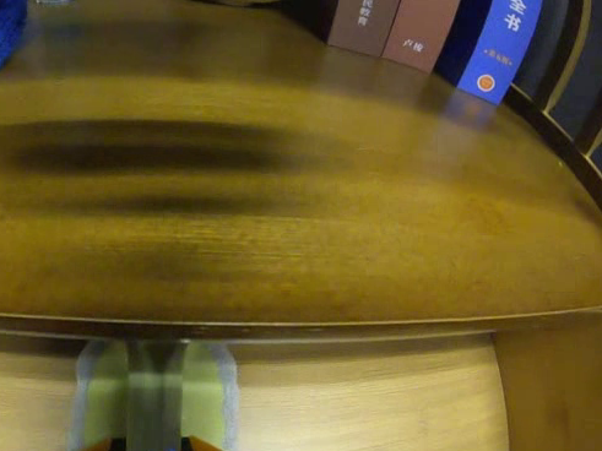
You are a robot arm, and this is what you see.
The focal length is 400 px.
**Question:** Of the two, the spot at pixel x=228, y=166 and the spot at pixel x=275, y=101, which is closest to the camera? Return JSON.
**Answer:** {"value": "spot at pixel x=228, y=166"}

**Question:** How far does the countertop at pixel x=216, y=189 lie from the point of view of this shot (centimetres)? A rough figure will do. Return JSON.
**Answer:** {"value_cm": 11}

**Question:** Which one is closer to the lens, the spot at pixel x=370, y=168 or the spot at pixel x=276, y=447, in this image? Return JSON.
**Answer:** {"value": "spot at pixel x=370, y=168"}

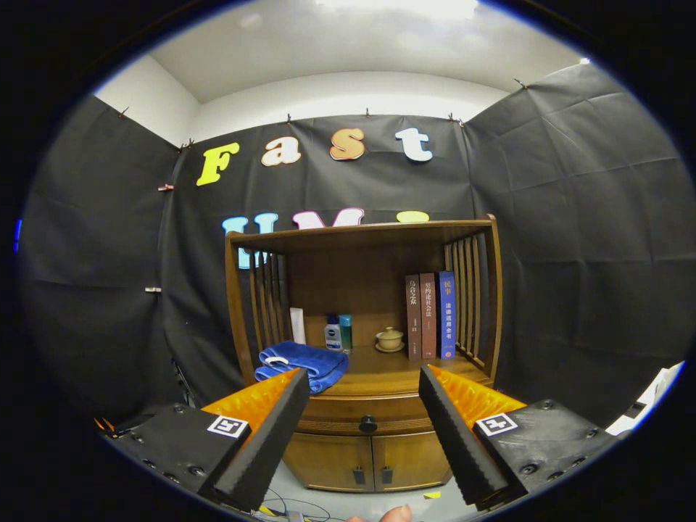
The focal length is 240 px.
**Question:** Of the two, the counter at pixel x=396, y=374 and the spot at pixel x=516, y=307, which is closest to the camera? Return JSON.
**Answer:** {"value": "counter at pixel x=396, y=374"}

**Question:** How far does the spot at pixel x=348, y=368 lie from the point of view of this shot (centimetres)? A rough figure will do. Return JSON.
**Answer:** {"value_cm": 56}

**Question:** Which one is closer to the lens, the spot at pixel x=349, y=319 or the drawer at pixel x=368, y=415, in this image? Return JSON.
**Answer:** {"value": "drawer at pixel x=368, y=415"}

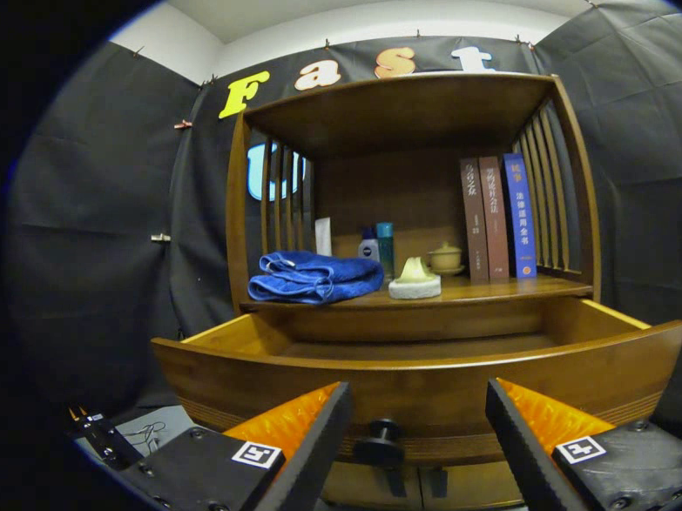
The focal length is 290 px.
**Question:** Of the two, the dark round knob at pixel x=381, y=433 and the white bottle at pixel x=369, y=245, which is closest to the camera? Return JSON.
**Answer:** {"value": "dark round knob"}

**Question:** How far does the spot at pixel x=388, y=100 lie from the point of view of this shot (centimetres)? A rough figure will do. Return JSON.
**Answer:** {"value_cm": 42}

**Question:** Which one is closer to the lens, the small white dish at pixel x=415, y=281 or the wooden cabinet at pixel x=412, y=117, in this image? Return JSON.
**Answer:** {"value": "small white dish"}

